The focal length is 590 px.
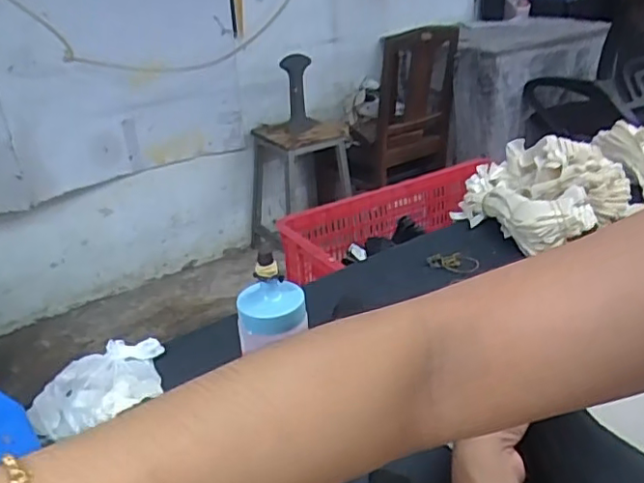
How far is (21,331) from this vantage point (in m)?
1.94

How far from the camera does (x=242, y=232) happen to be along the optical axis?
2.33 m

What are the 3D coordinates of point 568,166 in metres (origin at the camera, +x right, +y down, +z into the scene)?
(0.345, -0.105, 0.816)

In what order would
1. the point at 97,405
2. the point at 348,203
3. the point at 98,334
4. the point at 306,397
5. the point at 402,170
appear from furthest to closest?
1. the point at 402,170
2. the point at 98,334
3. the point at 348,203
4. the point at 97,405
5. the point at 306,397

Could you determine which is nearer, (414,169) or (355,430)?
(355,430)

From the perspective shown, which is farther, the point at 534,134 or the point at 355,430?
the point at 534,134

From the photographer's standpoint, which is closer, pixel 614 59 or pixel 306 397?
pixel 306 397

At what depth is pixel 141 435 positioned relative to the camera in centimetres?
23.1

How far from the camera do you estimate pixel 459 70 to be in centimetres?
212.6

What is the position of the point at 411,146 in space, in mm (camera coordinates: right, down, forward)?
(342, -362, 2230)

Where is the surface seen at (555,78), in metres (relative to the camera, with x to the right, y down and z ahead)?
(0.909, -0.633, 2.267)

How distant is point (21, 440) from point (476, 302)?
409 millimetres

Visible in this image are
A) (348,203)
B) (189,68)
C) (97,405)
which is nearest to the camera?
(97,405)

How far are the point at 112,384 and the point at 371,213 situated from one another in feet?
2.66

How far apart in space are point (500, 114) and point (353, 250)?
4.063 ft

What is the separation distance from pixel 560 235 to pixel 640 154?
0.950 feet

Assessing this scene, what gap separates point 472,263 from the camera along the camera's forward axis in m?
0.76

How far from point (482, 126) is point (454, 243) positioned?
1447mm

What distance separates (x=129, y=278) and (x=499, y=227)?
5.356 feet

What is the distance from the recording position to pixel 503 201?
2.626 ft

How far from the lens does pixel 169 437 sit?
9.08 inches

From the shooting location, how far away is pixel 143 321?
195.2cm

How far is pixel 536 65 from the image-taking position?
2.18m
